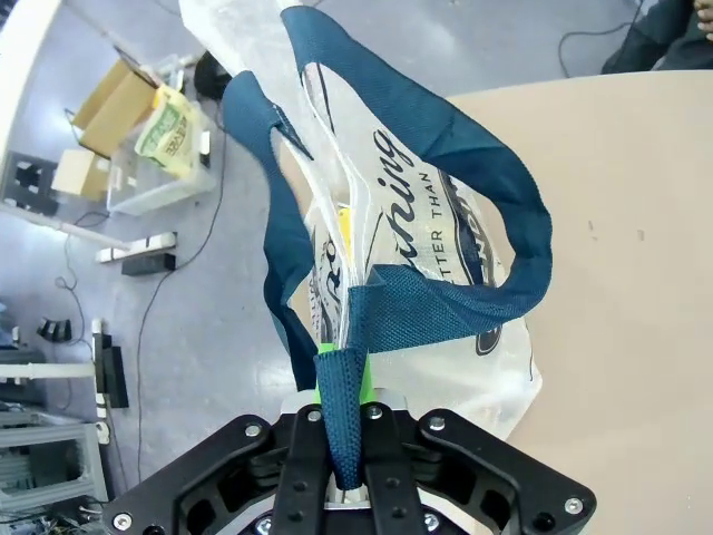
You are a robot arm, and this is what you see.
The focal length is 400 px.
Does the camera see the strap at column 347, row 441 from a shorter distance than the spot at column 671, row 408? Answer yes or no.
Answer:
yes
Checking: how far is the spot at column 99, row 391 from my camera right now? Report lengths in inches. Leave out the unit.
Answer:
61.1
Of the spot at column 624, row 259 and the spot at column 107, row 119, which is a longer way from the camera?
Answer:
spot at column 107, row 119
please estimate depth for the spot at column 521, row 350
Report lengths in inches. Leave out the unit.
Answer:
12.5
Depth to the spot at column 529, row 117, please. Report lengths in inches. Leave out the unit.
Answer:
15.0
